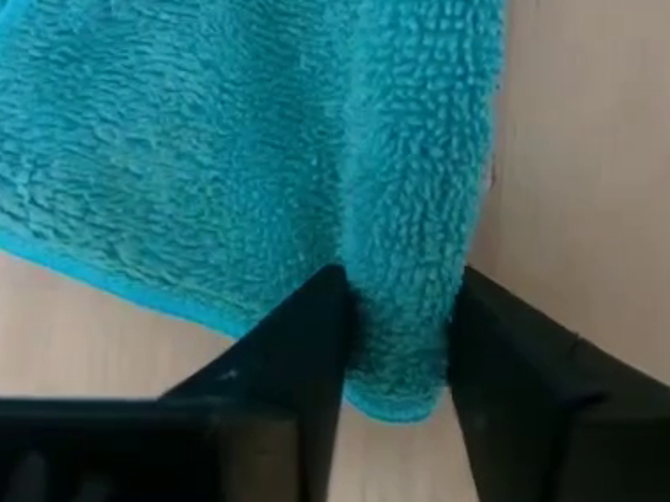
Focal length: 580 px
How far sideways, vertically and forward or back is the teal towel at (163, 57) from the tool tip? Report lengths in centimeters. Just the number. Use signs: + is right and up and forward.
[-4.8, 4.1, 2.5]
